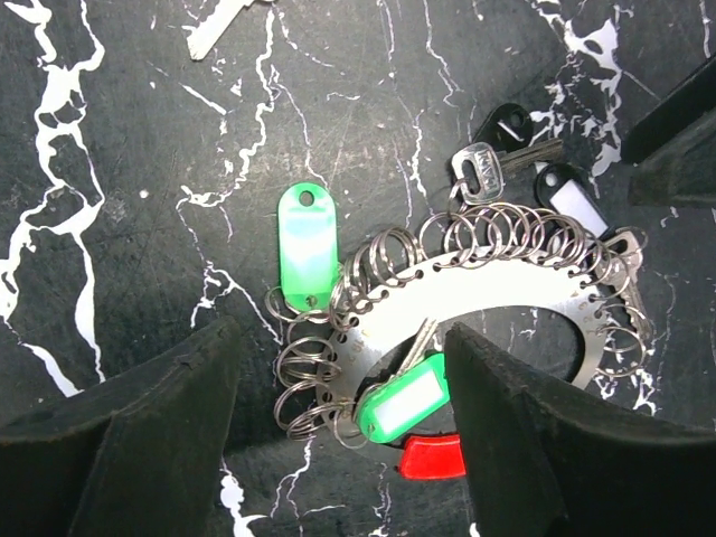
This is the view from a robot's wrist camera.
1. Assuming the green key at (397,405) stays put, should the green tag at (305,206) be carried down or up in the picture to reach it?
down
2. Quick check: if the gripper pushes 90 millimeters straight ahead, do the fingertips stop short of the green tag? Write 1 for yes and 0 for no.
0
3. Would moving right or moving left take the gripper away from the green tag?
right
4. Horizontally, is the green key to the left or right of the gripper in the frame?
right
